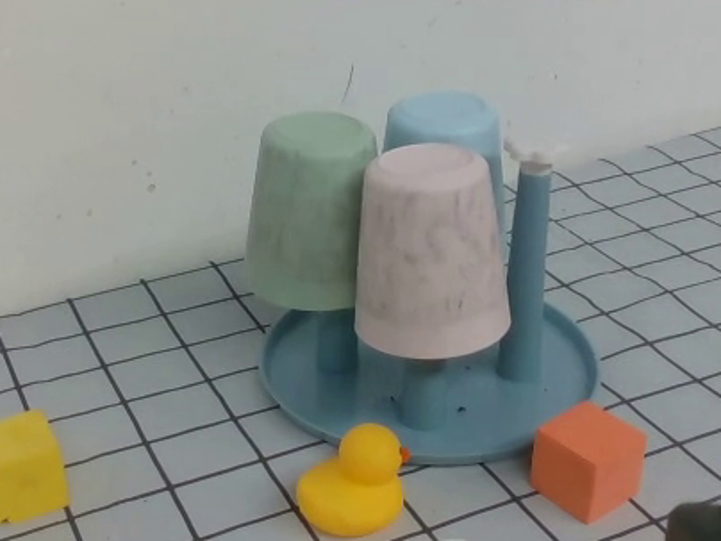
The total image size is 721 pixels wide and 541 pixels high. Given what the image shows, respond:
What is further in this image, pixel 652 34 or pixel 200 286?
pixel 652 34

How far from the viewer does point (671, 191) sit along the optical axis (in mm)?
851

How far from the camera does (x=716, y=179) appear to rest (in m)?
0.874

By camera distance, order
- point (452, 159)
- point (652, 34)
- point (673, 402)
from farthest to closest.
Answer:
1. point (652, 34)
2. point (673, 402)
3. point (452, 159)

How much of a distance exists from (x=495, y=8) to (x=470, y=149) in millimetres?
298

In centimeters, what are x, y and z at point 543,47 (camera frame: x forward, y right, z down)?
(81.8, 13.5, -16.5)

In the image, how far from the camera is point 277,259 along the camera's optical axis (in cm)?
54.5

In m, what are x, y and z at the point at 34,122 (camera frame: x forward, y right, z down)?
(0.638, -0.191, -0.087)

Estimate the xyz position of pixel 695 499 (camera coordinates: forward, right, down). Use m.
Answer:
(0.524, 0.160, 0.110)

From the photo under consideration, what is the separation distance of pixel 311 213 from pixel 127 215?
208mm

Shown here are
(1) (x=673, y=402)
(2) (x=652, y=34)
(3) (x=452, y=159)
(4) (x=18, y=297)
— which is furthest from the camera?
(2) (x=652, y=34)

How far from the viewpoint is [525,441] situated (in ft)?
1.804

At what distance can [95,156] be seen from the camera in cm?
66.7

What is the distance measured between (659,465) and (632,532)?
5.7 centimetres

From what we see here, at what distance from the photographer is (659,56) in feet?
2.907

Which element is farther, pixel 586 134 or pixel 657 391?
pixel 586 134

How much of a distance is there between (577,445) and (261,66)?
0.333 meters

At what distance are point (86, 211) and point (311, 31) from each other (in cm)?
18.5

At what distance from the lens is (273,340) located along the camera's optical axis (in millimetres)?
641

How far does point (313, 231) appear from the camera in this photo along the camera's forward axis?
1.749 ft

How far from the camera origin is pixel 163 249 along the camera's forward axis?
720mm

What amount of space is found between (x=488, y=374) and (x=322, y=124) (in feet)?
0.564

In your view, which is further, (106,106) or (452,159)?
(106,106)
